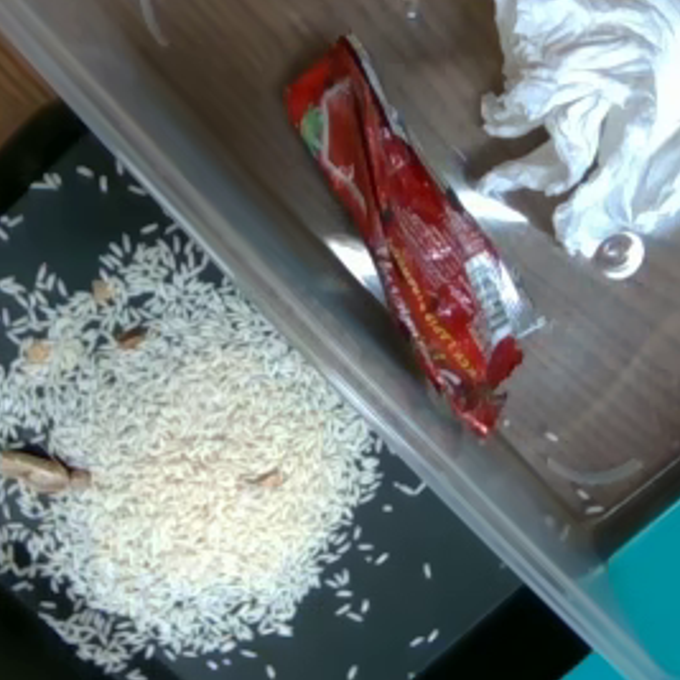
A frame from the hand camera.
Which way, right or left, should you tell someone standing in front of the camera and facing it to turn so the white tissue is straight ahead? left
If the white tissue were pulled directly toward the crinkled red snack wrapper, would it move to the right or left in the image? left
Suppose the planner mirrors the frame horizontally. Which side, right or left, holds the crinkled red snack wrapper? left
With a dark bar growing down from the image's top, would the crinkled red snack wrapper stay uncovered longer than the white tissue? yes
